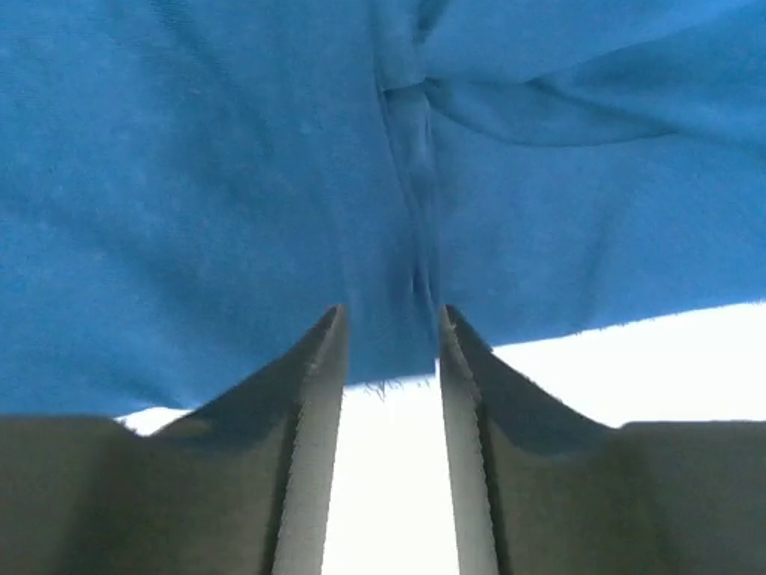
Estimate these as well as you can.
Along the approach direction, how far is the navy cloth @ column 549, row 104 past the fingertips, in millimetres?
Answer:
84 millimetres
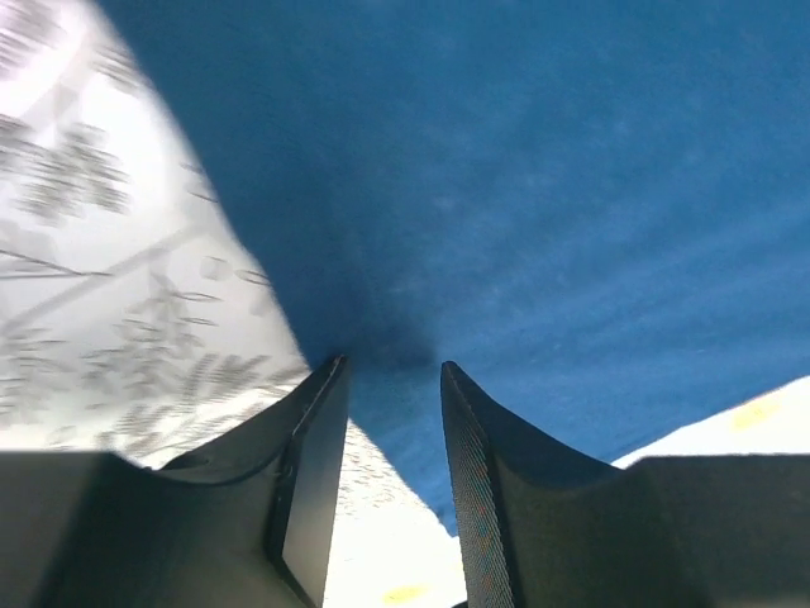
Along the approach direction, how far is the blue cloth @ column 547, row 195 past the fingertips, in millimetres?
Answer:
25 millimetres
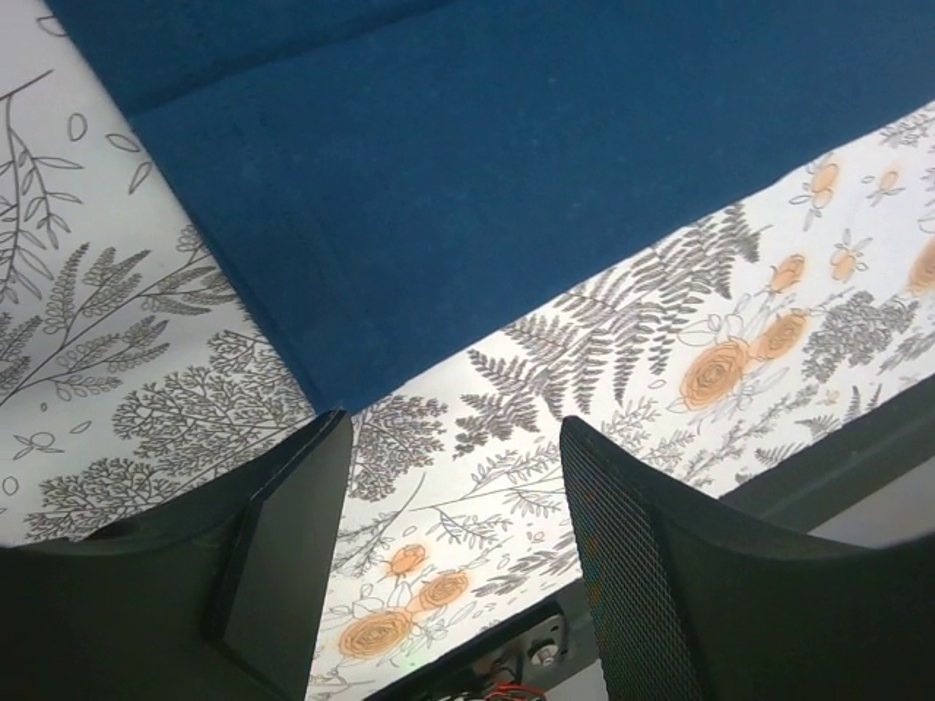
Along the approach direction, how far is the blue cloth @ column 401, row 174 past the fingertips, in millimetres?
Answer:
64 millimetres
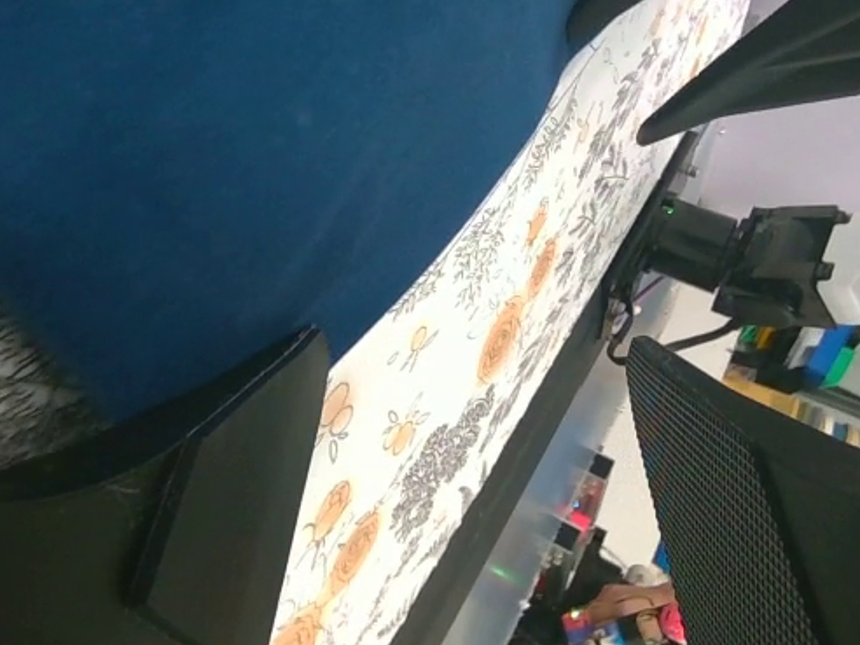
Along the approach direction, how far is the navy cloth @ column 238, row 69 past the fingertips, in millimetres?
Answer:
8 millimetres
